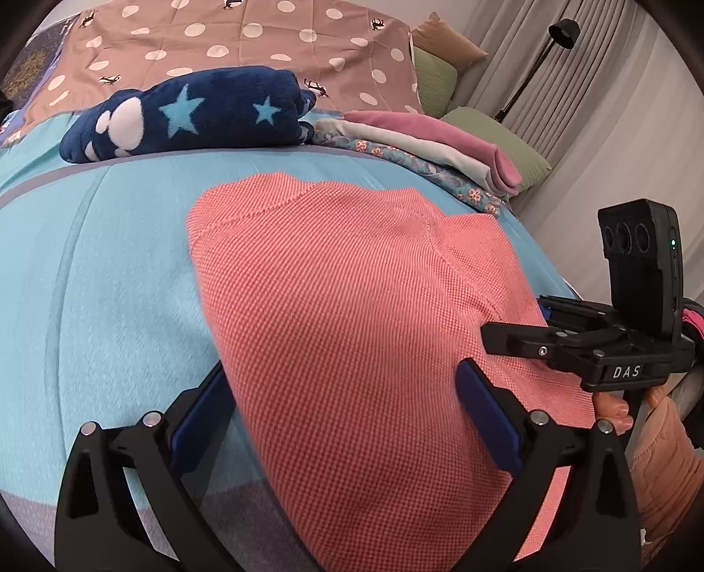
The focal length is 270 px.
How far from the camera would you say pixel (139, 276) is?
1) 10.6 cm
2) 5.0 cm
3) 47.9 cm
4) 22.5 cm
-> 1) 10.6 cm
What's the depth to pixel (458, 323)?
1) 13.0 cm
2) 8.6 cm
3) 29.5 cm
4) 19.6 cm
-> 1) 13.0 cm
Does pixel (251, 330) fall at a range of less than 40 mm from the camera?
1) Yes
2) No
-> 2) No
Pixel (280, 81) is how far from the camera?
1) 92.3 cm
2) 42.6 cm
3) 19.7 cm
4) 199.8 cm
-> 3) 19.7 cm
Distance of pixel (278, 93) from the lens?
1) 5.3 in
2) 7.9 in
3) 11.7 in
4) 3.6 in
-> 2) 7.9 in
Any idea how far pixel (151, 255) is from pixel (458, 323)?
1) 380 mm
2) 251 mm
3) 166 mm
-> 3) 166 mm
